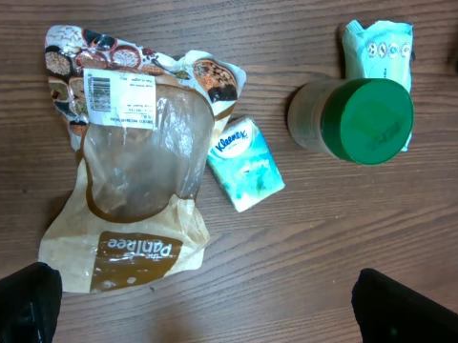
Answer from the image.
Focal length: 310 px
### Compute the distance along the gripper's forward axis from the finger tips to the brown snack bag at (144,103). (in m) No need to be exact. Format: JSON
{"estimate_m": 0.15}

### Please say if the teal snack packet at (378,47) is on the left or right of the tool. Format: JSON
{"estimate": "right"}

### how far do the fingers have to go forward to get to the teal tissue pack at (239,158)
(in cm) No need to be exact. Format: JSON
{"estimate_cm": 18}

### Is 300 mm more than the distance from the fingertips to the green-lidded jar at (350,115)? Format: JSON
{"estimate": true}

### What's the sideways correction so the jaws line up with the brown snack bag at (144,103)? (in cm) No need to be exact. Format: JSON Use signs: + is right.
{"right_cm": -4}

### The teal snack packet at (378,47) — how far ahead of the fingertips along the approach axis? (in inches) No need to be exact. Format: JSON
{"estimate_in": 9}

